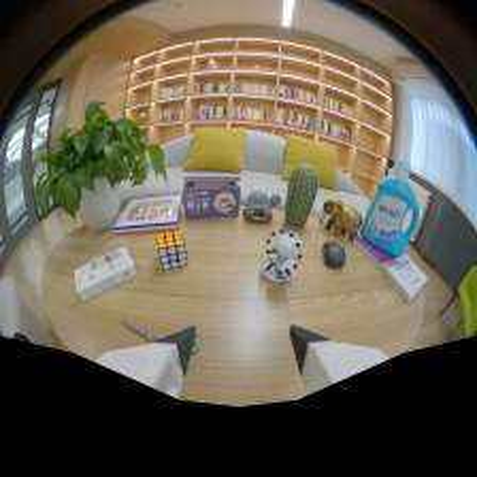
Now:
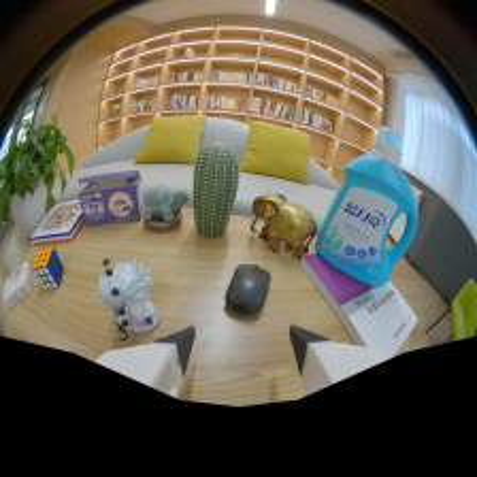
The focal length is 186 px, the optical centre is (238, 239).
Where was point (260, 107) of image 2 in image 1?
[284, 118]
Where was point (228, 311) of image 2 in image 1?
[327, 266]
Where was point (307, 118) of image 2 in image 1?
[326, 127]
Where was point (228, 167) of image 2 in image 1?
[315, 181]
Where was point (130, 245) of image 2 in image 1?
[243, 232]
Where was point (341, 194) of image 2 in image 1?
[375, 200]
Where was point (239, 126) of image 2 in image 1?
[276, 139]
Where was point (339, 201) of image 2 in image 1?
[374, 203]
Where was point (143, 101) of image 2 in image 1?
[170, 110]
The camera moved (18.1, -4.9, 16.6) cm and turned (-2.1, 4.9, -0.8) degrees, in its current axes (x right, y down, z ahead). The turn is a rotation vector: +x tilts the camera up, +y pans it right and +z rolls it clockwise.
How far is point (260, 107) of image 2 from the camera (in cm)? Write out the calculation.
In image 1: (284, 118)
Lens distortion: too large to triangulate
Depth by eye ≈ 183.3 cm
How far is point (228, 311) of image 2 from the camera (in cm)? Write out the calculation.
In image 1: (327, 266)
Lens distortion: too large to triangulate
Depth by eye ≈ 24.3 cm
